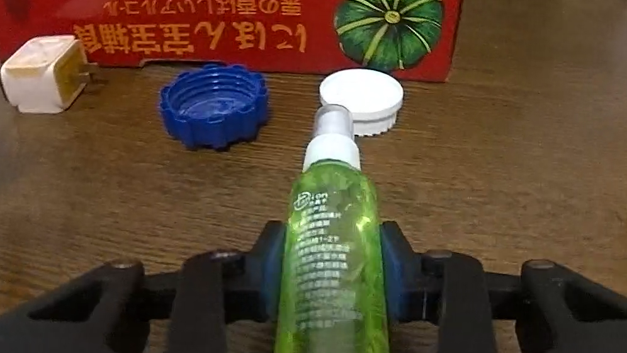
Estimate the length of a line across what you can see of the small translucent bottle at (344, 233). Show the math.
Real span ~ 2.6 cm
Edge pixels: (286, 233), (379, 233)
Span in pixels = 379 - 286 = 93 px
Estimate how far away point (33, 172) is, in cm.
20.1
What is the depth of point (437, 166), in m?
0.212
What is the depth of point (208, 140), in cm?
21.1
